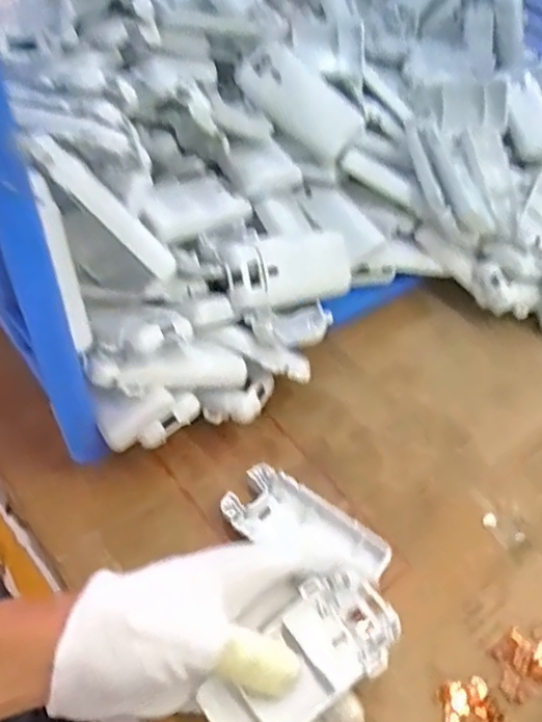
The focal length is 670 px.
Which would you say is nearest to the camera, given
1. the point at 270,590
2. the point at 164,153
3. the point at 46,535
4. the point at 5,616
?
the point at 5,616

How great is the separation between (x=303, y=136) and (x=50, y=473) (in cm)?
28.6

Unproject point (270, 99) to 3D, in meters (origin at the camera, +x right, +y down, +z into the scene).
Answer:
(0.000, -0.185, 0.470)

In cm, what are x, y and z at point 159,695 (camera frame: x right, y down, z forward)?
(-4.9, 14.6, 29.9)

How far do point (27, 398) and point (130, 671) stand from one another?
209 mm

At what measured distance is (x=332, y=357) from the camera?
46.8 cm

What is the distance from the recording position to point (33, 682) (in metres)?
0.29

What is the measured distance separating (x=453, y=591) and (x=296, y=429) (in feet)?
0.44

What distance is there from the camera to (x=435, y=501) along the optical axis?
41.2 centimetres

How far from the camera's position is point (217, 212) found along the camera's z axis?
424 millimetres

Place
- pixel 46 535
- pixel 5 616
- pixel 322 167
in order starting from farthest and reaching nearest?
pixel 322 167 → pixel 46 535 → pixel 5 616

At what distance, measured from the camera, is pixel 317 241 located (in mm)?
431

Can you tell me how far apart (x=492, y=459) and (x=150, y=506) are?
21.7 cm

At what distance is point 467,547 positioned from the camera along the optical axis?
0.39m

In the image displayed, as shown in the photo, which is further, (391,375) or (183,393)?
(391,375)

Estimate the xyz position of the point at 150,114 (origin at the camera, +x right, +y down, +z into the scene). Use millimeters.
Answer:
(-76, -156, 424)

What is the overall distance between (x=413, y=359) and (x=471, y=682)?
0.21m

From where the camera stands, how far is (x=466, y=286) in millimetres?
504

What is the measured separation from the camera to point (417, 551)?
0.39 m

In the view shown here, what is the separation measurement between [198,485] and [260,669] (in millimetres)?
127

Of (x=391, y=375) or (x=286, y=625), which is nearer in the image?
(x=286, y=625)

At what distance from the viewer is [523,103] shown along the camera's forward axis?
577 millimetres

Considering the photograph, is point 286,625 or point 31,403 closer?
point 286,625
